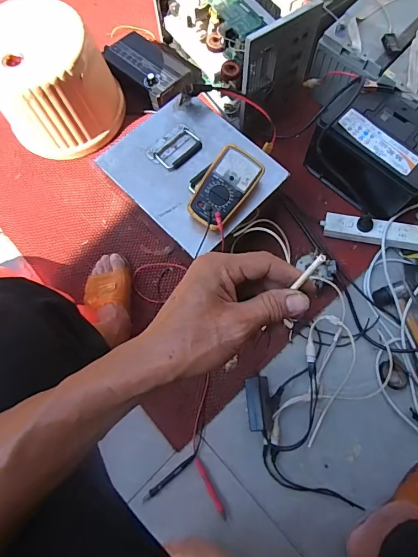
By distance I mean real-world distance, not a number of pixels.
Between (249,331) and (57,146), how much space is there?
32.06 inches

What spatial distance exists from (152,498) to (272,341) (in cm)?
36.8

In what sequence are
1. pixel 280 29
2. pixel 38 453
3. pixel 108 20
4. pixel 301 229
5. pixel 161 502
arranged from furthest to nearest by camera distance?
pixel 108 20 > pixel 301 229 > pixel 161 502 > pixel 280 29 > pixel 38 453

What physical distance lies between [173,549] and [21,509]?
0.520 meters

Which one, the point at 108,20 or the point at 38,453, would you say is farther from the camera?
the point at 108,20

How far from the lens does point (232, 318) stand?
0.299 metres

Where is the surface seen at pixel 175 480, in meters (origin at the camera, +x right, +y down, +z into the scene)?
(-0.060, 0.373, 0.809)

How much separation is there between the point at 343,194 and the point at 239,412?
538 millimetres

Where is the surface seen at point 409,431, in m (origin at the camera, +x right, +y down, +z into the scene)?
(0.403, 0.298, 0.810)

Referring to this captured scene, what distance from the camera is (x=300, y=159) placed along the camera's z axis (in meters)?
0.976

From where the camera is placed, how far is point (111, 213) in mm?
941

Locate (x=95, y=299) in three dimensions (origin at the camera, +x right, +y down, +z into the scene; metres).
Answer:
(-0.234, 0.035, 0.840)

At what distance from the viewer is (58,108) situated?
81.7 cm

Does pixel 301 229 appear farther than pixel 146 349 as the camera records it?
Yes

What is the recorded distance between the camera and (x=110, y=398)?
0.982 feet

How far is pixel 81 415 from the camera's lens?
29.9 cm

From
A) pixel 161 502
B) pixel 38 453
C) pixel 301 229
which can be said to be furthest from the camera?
pixel 301 229

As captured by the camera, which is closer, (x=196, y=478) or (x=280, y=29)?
(x=280, y=29)

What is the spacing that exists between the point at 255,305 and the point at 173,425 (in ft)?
1.950

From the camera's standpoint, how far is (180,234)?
2.462 feet

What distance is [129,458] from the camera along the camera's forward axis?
32.18 inches

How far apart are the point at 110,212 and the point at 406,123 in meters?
0.699

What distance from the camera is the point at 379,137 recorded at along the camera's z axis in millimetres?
752
